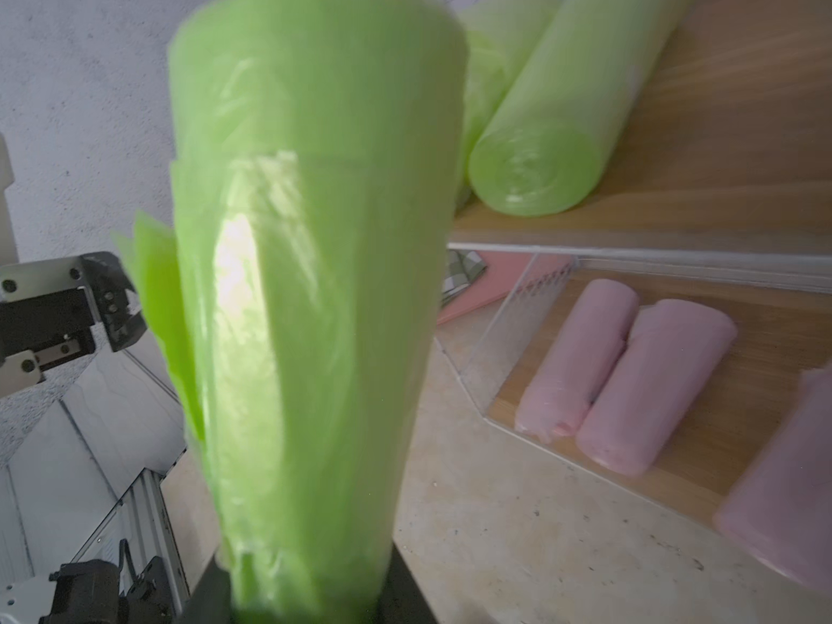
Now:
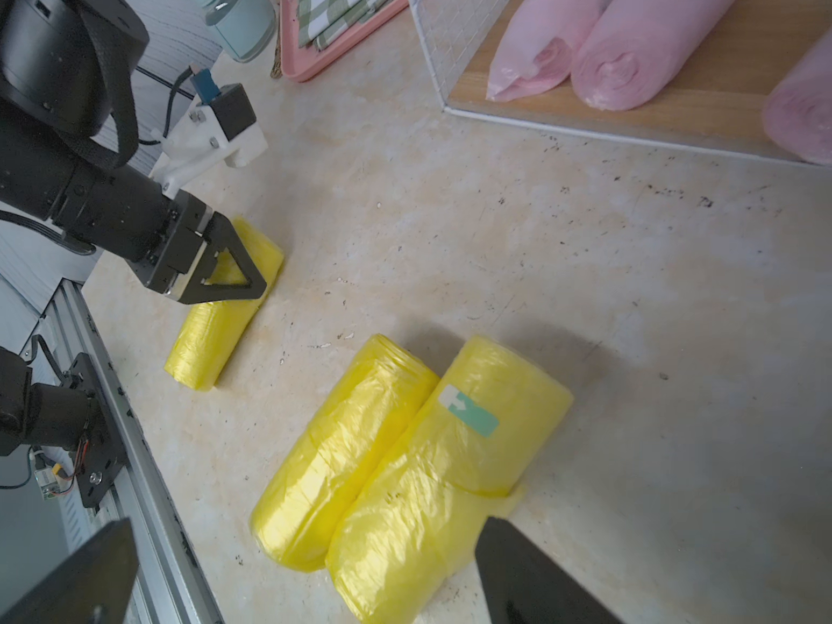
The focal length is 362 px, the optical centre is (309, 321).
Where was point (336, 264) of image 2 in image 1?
[401, 531]
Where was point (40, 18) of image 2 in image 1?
moved
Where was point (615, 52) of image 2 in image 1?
[602, 444]
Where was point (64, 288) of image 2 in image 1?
[144, 478]
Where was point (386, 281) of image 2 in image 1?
[446, 562]
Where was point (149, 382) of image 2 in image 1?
hidden
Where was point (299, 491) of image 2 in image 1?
out of view
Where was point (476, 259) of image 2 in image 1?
[522, 563]
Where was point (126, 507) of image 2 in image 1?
out of view
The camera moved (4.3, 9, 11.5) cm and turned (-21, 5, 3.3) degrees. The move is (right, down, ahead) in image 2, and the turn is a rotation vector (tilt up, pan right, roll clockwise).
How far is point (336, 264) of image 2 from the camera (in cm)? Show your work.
Match in image 1: (401, 531)
Lens distortion: small, but non-square pixels can throw off triangulation
Estimated depth ≈ 29.6 cm
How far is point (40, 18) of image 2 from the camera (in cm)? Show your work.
Match in image 1: it moved, so can't triangulate
Estimated depth ≈ 15.8 cm
